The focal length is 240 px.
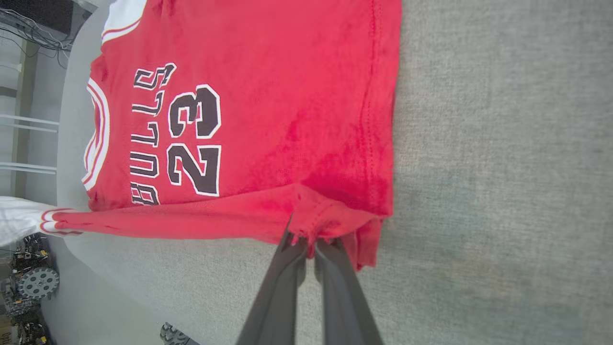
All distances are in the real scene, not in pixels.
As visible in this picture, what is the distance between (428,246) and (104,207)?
1.171 ft

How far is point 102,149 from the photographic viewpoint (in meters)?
0.29

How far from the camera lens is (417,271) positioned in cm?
12.3

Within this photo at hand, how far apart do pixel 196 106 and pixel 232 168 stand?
7.0 centimetres

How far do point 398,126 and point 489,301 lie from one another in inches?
3.82

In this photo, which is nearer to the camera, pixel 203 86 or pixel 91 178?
pixel 203 86

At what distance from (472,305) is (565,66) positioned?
4.61 inches

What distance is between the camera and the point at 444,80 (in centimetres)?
11.9

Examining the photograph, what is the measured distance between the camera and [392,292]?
0.13 m

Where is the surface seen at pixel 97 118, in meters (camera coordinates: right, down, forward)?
(-0.275, -0.097, 0.302)

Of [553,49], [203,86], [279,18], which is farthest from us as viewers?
[203,86]

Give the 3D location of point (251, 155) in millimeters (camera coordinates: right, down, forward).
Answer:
(-39, -26, 167)

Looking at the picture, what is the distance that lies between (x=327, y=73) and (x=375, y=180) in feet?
0.24

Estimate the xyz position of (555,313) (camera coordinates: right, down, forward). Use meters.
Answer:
(0.110, 0.053, 0.098)

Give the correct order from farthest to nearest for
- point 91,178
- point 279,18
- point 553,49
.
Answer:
point 91,178
point 279,18
point 553,49

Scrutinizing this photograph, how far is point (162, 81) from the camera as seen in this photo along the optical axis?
229mm

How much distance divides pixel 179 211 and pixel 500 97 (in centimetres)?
22.4

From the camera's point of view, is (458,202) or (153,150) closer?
(458,202)

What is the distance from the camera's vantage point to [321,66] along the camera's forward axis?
14.6 cm

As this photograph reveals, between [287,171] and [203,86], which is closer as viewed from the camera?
[287,171]

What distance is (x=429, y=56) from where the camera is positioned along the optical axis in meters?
0.12

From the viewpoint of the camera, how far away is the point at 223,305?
0.642 ft

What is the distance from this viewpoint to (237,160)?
174 mm
